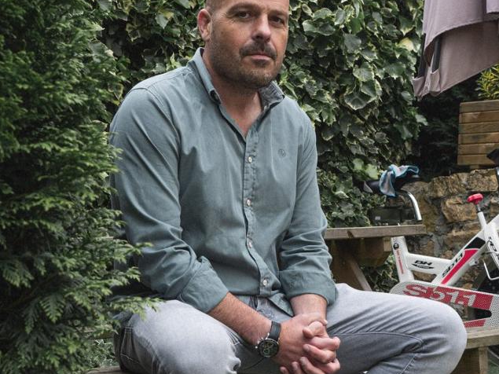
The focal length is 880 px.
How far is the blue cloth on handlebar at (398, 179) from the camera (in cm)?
477.0
